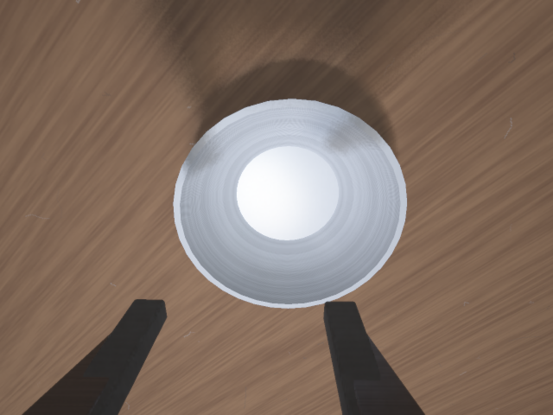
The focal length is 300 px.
Please compute the straight-line distance between the bowl at <289, 203> and the surface at <257, 226>. Tell me briefly.
The bowl at <289, 203> and the surface at <257, 226> sit about 2.4 centimetres from each other.
Find the depth of the surface at <332, 151>. Tell me briefly.
Seen from the camera, the surface at <332, 151> lies at a depth of 15.2 centimetres.
Estimate the camera's range to the bowl at <289, 203>. Tell me briefly.
The distance between the lens and the bowl at <289, 203> is 16.9 centimetres.
